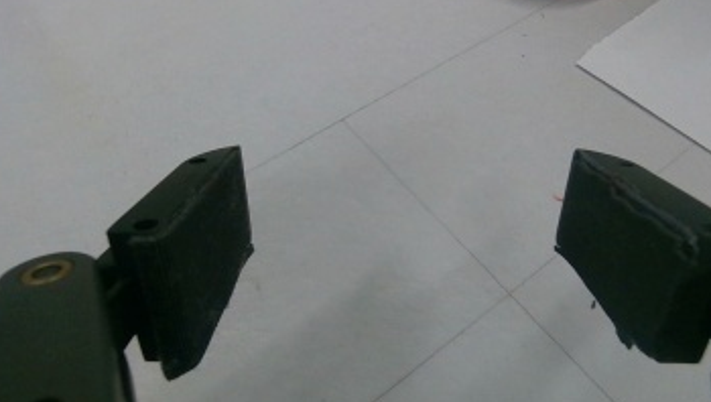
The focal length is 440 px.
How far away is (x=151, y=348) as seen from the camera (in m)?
0.078

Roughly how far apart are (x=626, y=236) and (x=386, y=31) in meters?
0.155

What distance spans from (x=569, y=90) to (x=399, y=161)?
0.078m

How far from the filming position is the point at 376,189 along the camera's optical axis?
0.157 m

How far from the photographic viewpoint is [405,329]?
0.420 feet

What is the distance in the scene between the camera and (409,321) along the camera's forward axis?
0.129 metres

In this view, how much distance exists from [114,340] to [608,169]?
3.68 inches

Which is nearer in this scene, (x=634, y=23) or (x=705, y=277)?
(x=705, y=277)

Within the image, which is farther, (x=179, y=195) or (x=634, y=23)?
(x=634, y=23)

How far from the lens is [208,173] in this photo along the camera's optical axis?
0.300 ft

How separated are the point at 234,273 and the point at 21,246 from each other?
3.95 inches

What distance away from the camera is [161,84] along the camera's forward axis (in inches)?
7.72

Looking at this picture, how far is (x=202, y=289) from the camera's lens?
0.279 ft

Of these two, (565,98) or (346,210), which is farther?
(565,98)

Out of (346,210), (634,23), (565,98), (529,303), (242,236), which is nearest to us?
(242,236)

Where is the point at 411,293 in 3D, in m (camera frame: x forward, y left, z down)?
(0.134, -0.017, 0.029)

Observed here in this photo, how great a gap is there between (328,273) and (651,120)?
0.135 m

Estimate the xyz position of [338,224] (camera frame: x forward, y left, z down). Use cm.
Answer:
(15.0, 0.6, 0.8)

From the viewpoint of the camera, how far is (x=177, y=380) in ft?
0.411

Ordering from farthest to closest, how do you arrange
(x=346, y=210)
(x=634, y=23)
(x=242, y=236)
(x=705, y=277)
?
(x=634, y=23), (x=346, y=210), (x=242, y=236), (x=705, y=277)

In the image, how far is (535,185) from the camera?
0.499ft

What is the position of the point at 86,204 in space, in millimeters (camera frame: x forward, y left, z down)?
(163, 97, 1)

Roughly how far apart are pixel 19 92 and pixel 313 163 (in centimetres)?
13.9
